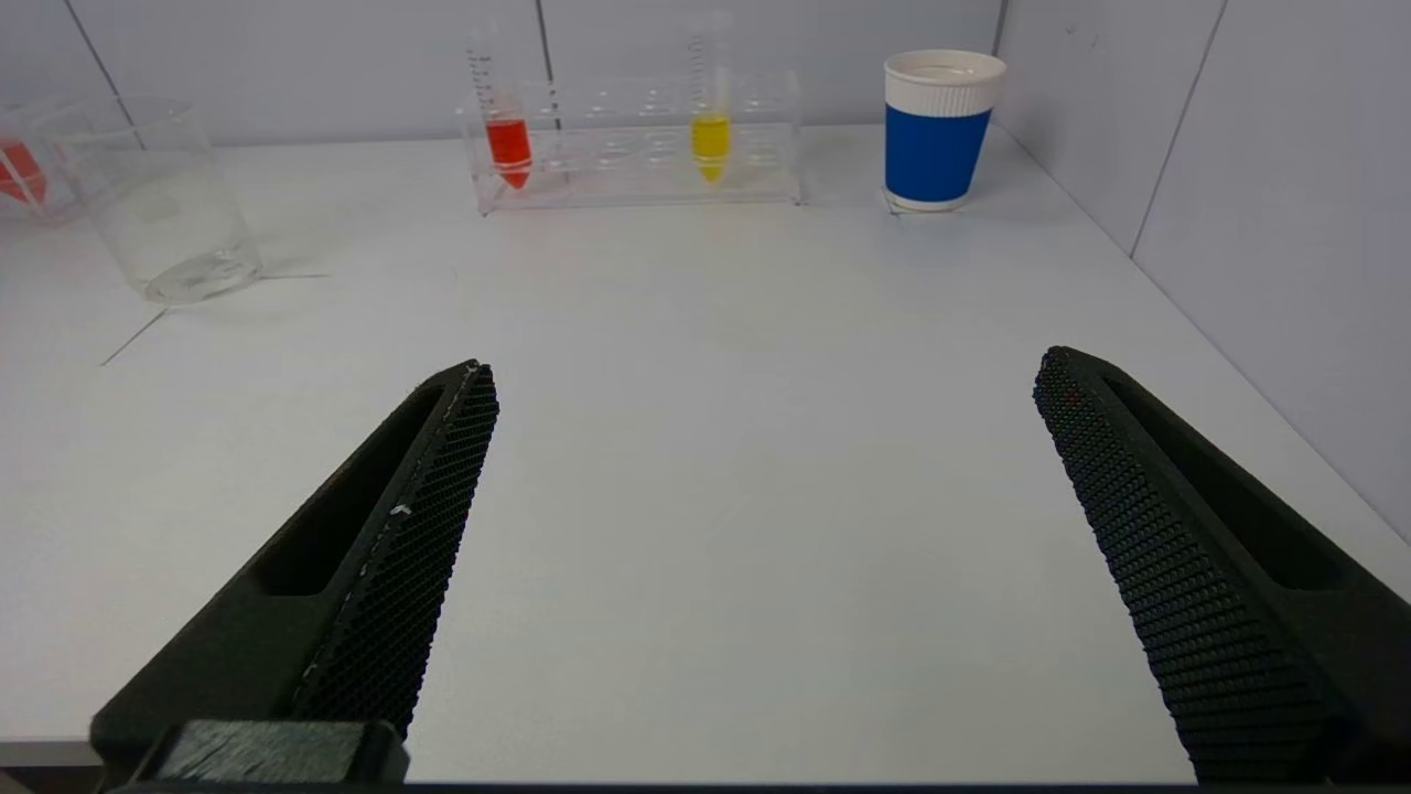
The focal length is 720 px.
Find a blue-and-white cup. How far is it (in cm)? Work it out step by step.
Location: (943, 81)
Endpoints: (945, 50), (945, 210)
Apparent size = 210 - 50 = 160 px
Physical size ≈ 10.8 cm
Distance = focal length · physical size / apparent size = 720 · 10.8 / 160 = 48.6 cm
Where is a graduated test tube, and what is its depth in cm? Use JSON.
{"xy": [502, 84], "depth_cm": 54.9}
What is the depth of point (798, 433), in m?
0.326
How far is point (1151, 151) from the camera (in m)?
0.418
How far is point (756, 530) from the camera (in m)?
0.282
